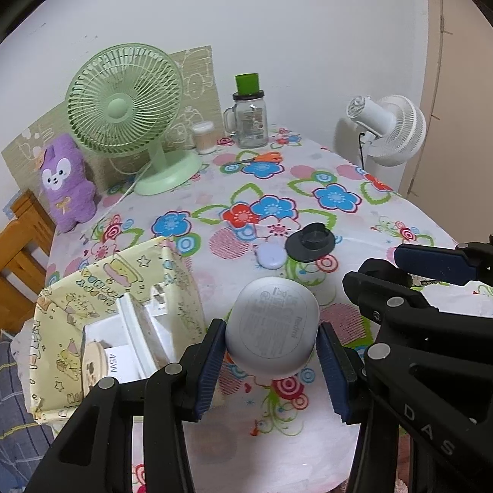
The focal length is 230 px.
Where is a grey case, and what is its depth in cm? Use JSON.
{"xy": [273, 334], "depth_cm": 10.5}
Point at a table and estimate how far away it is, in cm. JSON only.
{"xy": [343, 448], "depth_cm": 16.6}
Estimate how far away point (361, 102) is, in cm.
56.3
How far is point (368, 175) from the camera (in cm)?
42.2
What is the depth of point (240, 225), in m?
0.346
